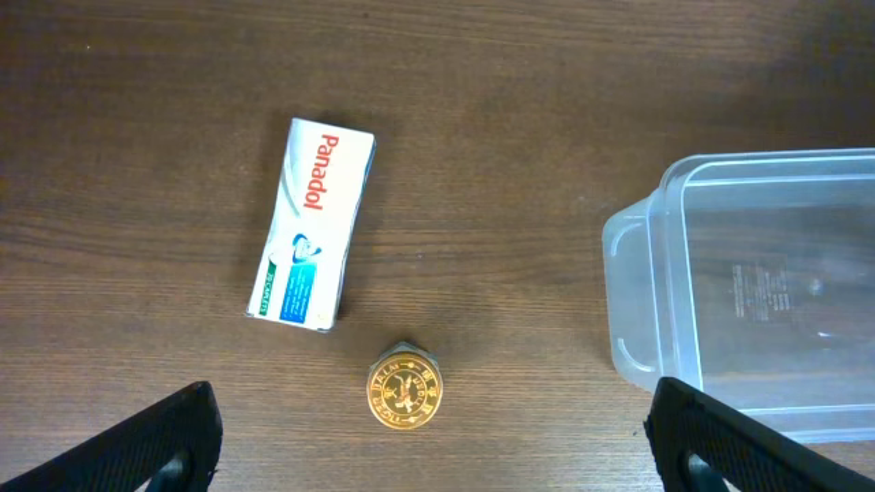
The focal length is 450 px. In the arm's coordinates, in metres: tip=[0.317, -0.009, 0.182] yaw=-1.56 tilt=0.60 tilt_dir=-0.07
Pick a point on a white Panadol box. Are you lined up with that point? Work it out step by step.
White Panadol box: at (330, 151)
Spot straight below the gripper: (420, 342)
Offset right in the picture ≈ -0.057 m
Offset up in the picture ≈ 0.115 m
Picture right, in the arm's axes = (cos(yaw), sin(yaw)) = (cos(-1.56), sin(-1.56)) = (0.011, -1.000)
Picture up, in the arm's axes = (-sin(yaw), cos(yaw)) = (1.000, 0.011)
Move = offset right · picture right + offset up · picture up = -0.057 · (0.011, -1.000) + 0.115 · (1.000, 0.011) = (0.114, 0.058) m
Target = tip + move = (0.317, -0.009) + (0.114, 0.058) = (0.431, 0.049) m
Length of the move = √(0.114² + 0.058²) = 0.128 m
Lined up (within 0.02 m)? 0.128 ≥ 0.02, so no
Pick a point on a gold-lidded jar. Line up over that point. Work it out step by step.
Gold-lidded jar: at (405, 383)
Spot straight below the gripper: (420, 342)
Offset right in the picture ≈ -0.009 m
Offset up in the picture ≈ -0.018 m
Picture right, in the arm's axes = (cos(yaw), sin(yaw)) = (cos(-1.56), sin(-1.56)) = (0.011, -1.000)
Picture up, in the arm's axes = (-sin(yaw), cos(yaw)) = (1.000, 0.011)
Move = offset right · picture right + offset up · picture up = -0.009 · (0.011, -1.000) + (-0.018) · (1.000, 0.011) = (-0.018, 0.009) m
Target = tip + move = (0.317, -0.009) + (-0.018, 0.009) = (0.299, 0.000) m
Length of the move = √((-0.018)² + 0.009²) = 0.02012 m
Lined up to begin with (within 0.02 m)? 0.02012 ≥ 0.02, so no
